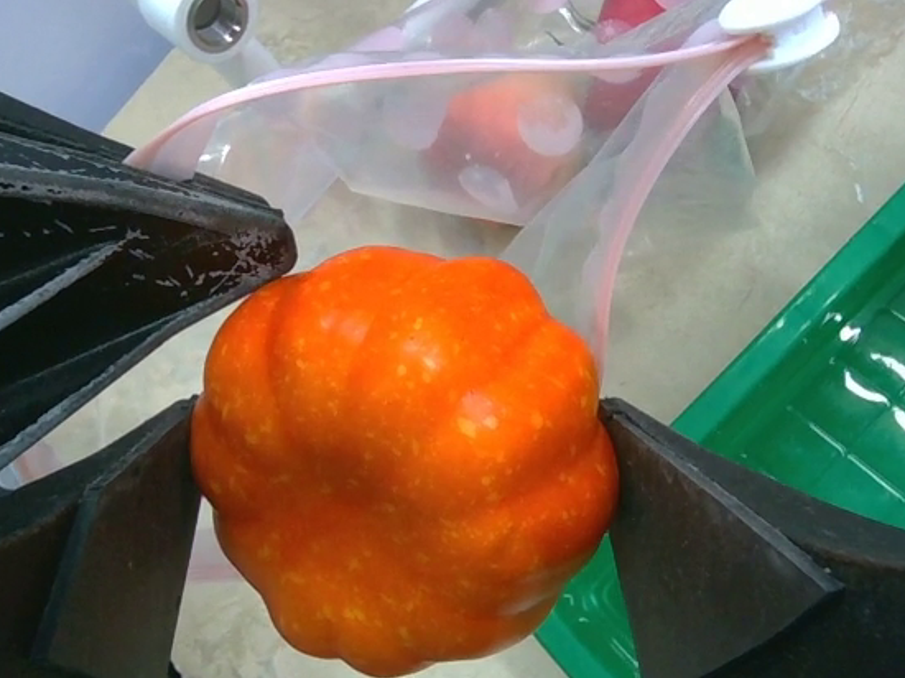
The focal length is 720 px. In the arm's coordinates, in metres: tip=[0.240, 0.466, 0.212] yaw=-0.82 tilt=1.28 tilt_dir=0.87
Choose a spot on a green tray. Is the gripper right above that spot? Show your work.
Green tray: pixel (867, 405)
Spot straight below the gripper: (403, 422)
Error right in the picture ≈ 0.127 m
Error up in the picture ≈ 0.043 m
Picture right, in the arm's axes = (cos(yaw), sin(yaw)) = (cos(-0.82), sin(-0.82)) = (0.682, -0.731)
Picture up, in the arm's axes = (-sin(yaw), cos(yaw)) = (0.731, 0.682)
Move = error right × picture right + error up × picture up = 0.127 × (0.682, -0.731) + 0.043 × (0.731, 0.682) = (0.118, -0.064) m
Target = tip + move = (0.240, 0.466) + (0.118, -0.064) = (0.358, 0.402) m
Length of the move = √(0.118² + (-0.064)²) = 0.134 m
Lined up (within 0.02 m)? 0.134 ≥ 0.02, so no
